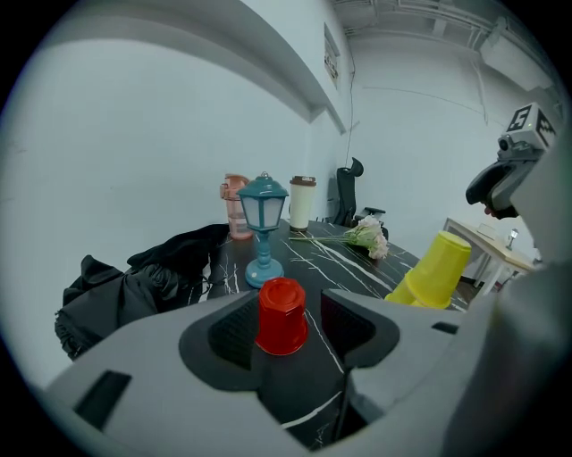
**distance camera point column 286, row 112
A: 118.6 cm
B: 408.2 cm
C: 220.0 cm
D: 63.9 cm**
D: 63.9 cm

**How far is the white tumbler at column 303, row 203 from where the picture was taken?
A: 44.0 cm
B: 80.5 cm
C: 268.7 cm
D: 147.1 cm**
A: 44.0 cm

**I'm checking: the teal lamp at column 264, row 228 further than 10 cm from the camera?
A: Yes
B: No**
A: Yes

**In this picture, how far from the camera is the pink bottle at column 237, row 206?
A: 60.4 cm
B: 35.1 cm**
B: 35.1 cm

**The pink bottle at column 237, row 206 and point column 268, row 112: distance?
A: 53.3 cm
B: 27.8 cm**
A: 53.3 cm

**Let me know the depth of point column 312, row 145.
A: 186.9 cm
B: 94.1 cm**
B: 94.1 cm

